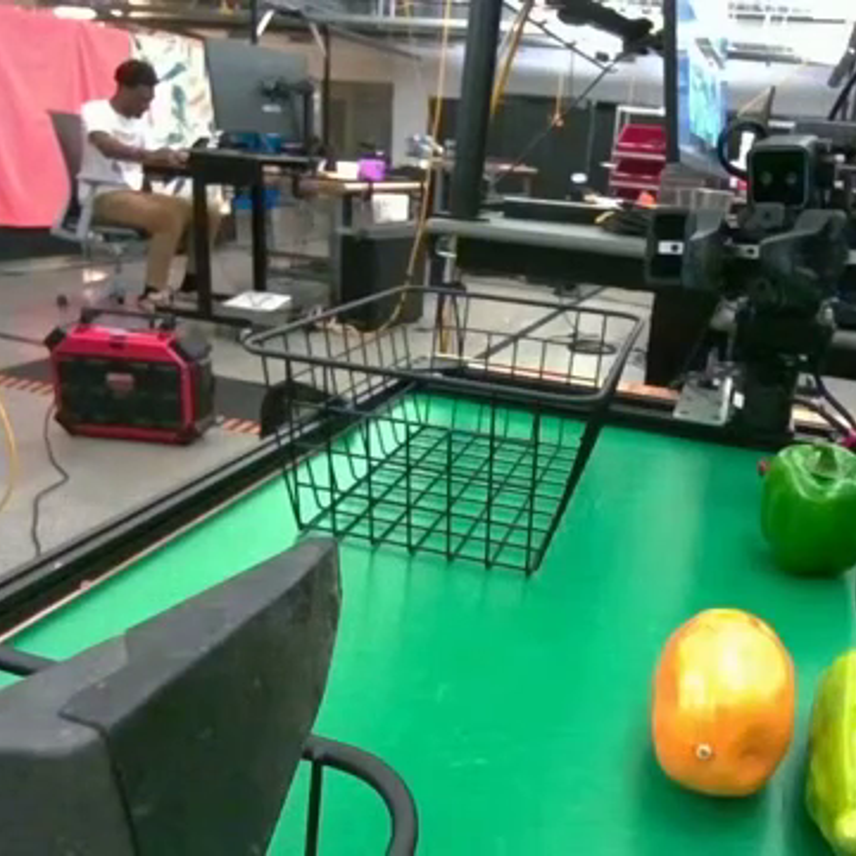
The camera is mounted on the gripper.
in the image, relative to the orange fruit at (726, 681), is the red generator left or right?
left
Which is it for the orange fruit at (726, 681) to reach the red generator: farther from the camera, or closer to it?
farther
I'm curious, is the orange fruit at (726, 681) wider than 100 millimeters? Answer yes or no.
no
